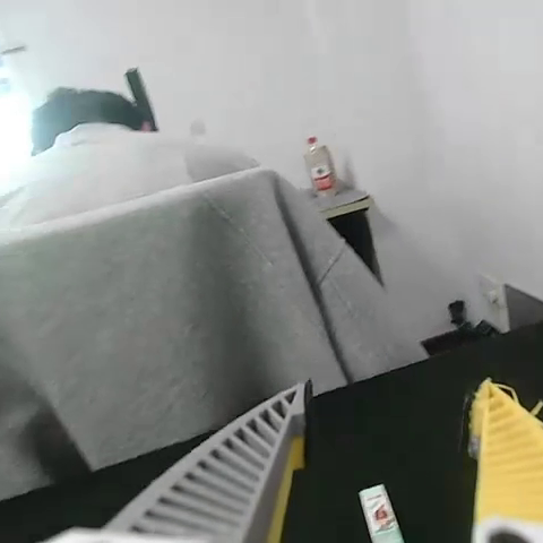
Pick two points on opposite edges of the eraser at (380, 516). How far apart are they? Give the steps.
Real span ≈ 1.9 cm
Endpoints: (366, 522), (393, 512)
Apparent span = √((393 − 366)² + (522 − 512)²) = 29 px
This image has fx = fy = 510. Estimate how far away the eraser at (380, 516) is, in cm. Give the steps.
Distance = focal length × real span / apparent span = 510 × 1.9 / 29 = 33.4 cm
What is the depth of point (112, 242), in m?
0.49
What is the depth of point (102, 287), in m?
0.48
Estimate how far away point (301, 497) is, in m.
0.38
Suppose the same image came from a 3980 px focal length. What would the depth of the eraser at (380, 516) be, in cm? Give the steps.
Distance = focal length × real span / apparent span = 3980 × 1.9 / 29 = 260.8 cm
